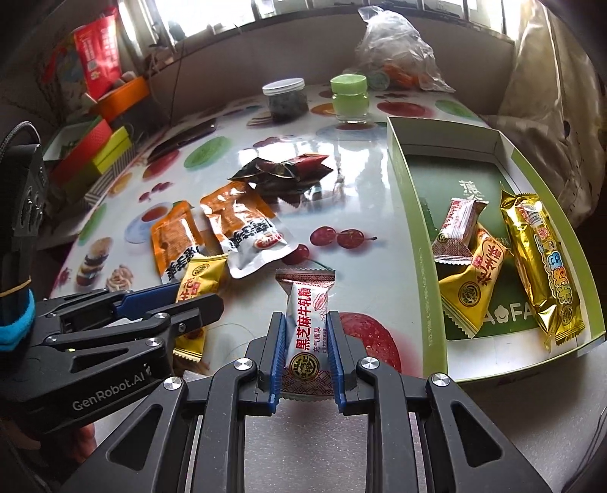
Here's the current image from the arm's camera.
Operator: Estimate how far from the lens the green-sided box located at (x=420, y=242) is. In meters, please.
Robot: 0.129 meters
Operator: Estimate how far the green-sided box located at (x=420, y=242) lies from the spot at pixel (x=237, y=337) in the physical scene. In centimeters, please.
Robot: 13.0 centimeters
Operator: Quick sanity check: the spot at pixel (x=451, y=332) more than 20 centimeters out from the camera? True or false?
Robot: false
